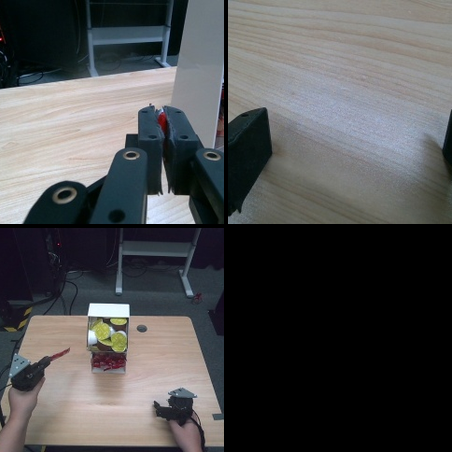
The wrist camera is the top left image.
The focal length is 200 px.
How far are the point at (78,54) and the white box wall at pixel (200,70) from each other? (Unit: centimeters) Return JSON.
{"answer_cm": 172.5}
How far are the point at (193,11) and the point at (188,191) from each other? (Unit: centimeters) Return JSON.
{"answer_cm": 23.6}
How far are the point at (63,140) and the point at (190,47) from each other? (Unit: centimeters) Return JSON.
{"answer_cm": 23.1}
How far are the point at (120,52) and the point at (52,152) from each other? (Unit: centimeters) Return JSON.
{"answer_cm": 208.6}
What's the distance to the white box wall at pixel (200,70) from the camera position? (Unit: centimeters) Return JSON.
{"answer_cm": 24.6}
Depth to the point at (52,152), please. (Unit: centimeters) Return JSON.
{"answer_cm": 30.8}
